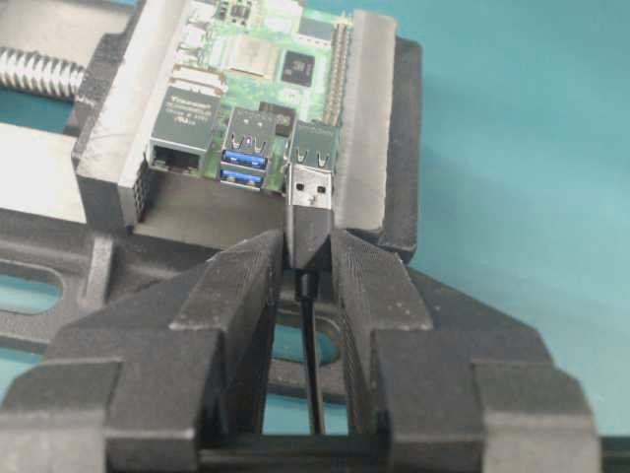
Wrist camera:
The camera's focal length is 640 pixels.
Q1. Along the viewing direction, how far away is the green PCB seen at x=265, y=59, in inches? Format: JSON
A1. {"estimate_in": 8.1}

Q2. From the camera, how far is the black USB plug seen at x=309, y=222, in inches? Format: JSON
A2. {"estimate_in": 6.8}

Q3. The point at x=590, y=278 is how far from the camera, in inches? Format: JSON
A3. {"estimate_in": 10.1}

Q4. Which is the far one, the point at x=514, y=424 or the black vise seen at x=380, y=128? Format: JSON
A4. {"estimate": "black vise seen at x=380, y=128"}

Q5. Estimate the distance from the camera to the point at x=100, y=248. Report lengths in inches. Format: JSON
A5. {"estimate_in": 7.9}

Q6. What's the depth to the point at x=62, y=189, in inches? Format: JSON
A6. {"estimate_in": 7.8}

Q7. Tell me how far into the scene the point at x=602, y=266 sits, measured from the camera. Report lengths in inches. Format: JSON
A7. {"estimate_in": 10.2}

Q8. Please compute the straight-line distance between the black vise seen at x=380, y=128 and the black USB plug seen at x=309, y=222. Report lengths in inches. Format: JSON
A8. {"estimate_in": 2.2}

